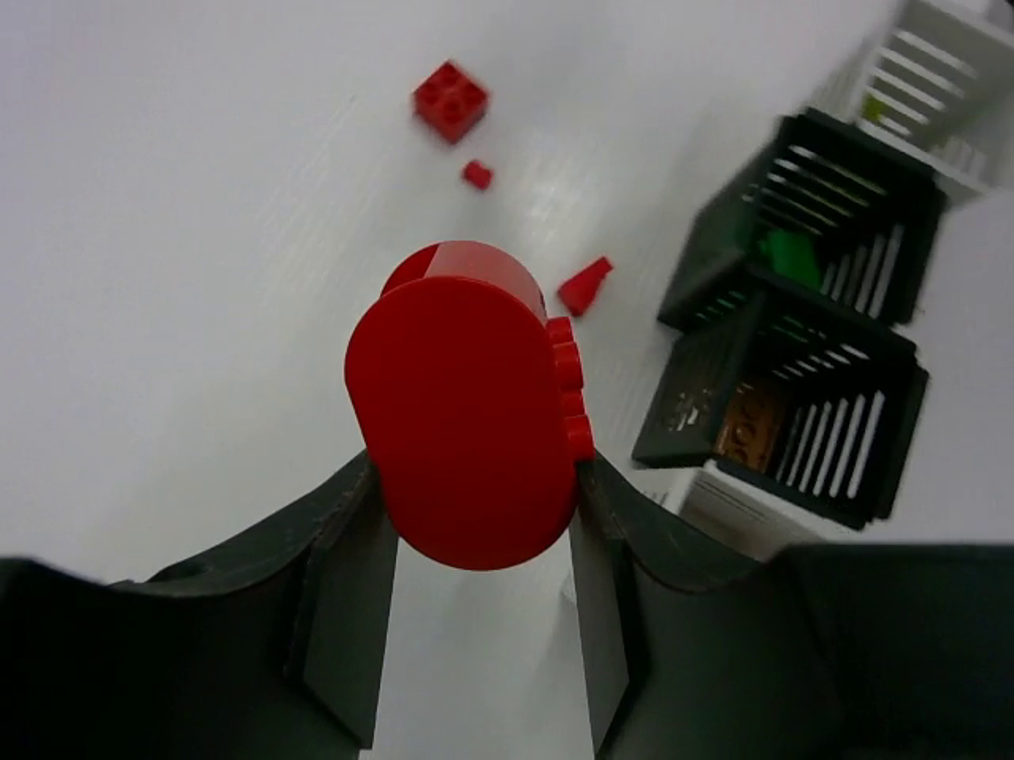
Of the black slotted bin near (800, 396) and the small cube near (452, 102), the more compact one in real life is the small cube.
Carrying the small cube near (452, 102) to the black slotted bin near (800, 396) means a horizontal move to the right in the frame.
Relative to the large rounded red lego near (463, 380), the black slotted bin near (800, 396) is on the right in the image.
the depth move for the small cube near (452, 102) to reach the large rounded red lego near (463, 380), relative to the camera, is closer
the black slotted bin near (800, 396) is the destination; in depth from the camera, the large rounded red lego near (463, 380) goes farther
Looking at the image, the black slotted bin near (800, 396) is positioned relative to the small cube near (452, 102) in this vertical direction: down.
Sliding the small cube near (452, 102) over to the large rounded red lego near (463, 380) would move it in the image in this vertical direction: down.
